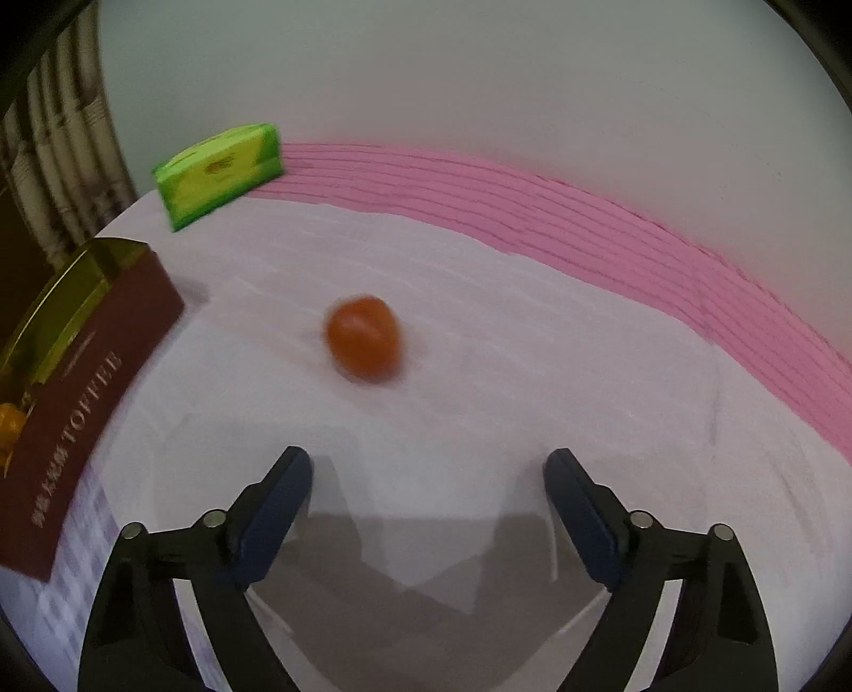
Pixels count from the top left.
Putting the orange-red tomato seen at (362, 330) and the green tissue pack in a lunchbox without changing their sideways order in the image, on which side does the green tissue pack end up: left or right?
Left.
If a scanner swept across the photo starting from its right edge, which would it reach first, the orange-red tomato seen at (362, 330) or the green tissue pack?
The orange-red tomato.
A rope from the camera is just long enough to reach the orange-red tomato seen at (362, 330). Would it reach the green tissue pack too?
No.
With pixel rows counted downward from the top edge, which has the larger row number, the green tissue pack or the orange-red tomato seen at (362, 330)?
The orange-red tomato.
